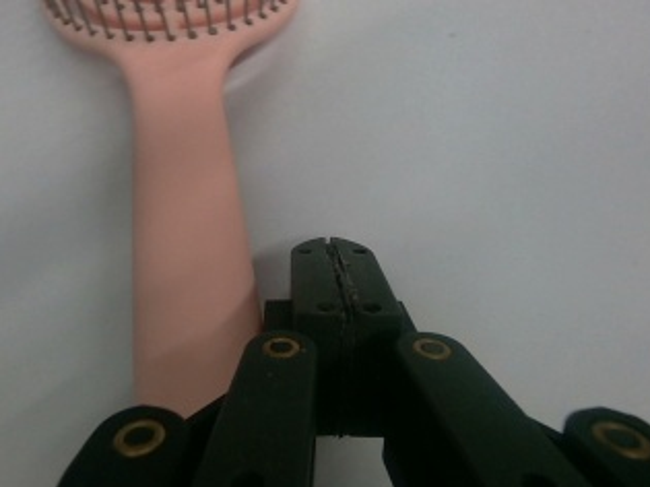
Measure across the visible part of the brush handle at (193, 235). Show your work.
Real size ≈ 2.7 cm
Edge pixels: (134, 238), (245, 234)
Size in pixels = sqrt((245 - 134)^2 + (238 - 234)^2) = 111 px
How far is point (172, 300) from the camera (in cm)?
8.9
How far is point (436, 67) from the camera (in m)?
0.136
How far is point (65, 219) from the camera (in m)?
0.118
